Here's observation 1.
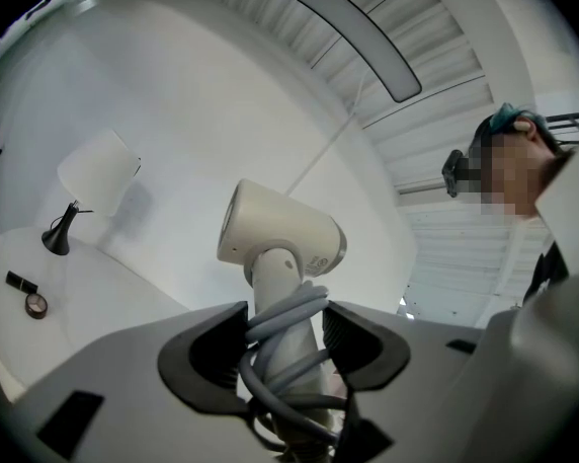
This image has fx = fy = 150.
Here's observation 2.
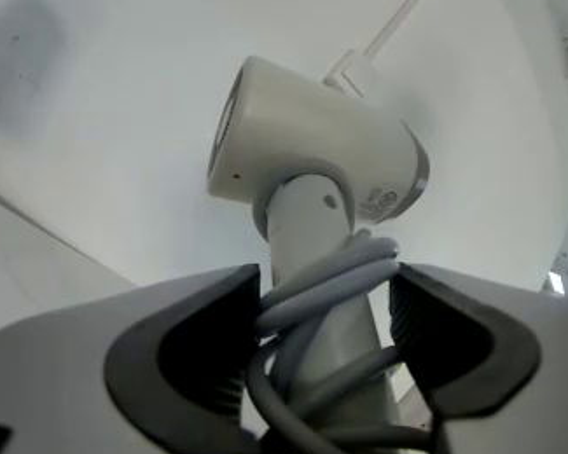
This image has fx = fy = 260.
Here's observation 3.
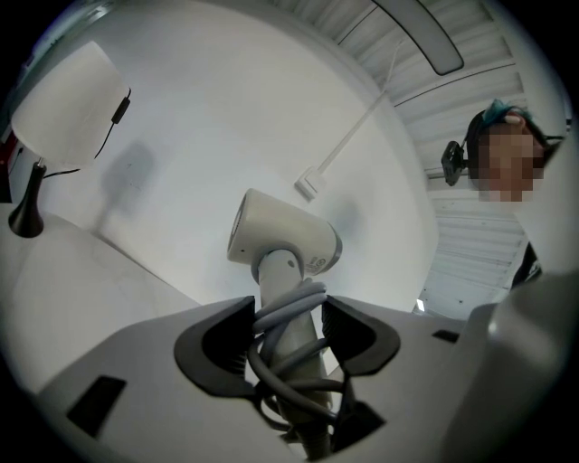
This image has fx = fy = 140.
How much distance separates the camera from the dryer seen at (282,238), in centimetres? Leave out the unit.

12.2

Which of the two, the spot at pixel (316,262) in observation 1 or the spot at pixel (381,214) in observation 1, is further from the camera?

spot at pixel (381,214) in observation 1

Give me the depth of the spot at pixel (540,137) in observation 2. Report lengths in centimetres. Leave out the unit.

78.8

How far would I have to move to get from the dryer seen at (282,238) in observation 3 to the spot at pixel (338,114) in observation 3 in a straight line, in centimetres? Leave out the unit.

76.1

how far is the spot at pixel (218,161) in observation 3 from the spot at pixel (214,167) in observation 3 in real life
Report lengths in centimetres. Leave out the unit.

2.5

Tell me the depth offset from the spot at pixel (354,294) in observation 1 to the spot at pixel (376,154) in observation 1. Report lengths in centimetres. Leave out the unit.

22.3

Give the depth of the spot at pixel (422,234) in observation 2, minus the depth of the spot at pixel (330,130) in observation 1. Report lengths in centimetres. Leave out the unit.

-30.7

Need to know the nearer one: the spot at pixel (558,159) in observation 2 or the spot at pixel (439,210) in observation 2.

spot at pixel (439,210) in observation 2

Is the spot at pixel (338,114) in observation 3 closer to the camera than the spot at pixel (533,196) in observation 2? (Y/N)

Y

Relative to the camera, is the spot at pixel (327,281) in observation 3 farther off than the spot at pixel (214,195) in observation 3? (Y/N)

Y

